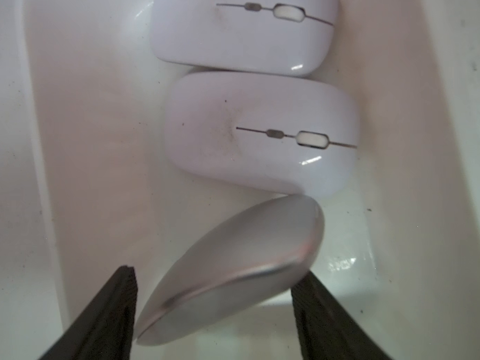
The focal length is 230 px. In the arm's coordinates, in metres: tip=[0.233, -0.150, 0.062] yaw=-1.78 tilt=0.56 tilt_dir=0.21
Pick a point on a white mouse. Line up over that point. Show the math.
White mouse: pixel (245, 11)
Spot straight below the gripper: (222, 281)
Error right in the image ≈ 0.007 m
Error up in the image ≈ 0.117 m
Image right, in the arm's axes = (cos(yaw), sin(yaw)) = (cos(-1.78), sin(-1.78)) = (-0.208, -0.978)
Image up, in the arm's axes = (-sin(yaw), cos(yaw)) = (0.978, -0.208)
Move = error right × image right + error up × image up = 0.007 × (-0.208, -0.978) + 0.117 × (0.978, -0.208) = (0.113, -0.031) m
Goal = tip + move = (0.233, -0.150) + (0.113, -0.031) = (0.346, -0.181) m
Length of the move = √(0.113² + (-0.031)²) = 0.117 m
Lined up before the move (within 0.02 m)? 0.117 ≥ 0.02, so no
